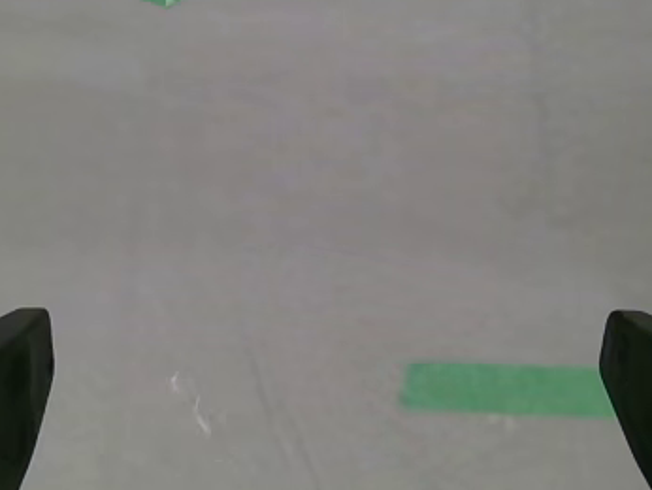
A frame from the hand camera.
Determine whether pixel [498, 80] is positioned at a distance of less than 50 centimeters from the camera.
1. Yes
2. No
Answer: 1. Yes
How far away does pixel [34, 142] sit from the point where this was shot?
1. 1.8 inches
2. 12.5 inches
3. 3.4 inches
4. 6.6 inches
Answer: 2. 12.5 inches
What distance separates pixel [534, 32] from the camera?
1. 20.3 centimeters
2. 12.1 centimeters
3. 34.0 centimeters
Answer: 3. 34.0 centimeters
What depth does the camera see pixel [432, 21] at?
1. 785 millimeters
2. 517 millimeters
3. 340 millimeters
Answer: 3. 340 millimeters
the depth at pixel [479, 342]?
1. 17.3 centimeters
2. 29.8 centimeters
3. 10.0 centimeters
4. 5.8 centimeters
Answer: 2. 29.8 centimeters
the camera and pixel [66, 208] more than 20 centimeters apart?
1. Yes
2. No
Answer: 1. Yes
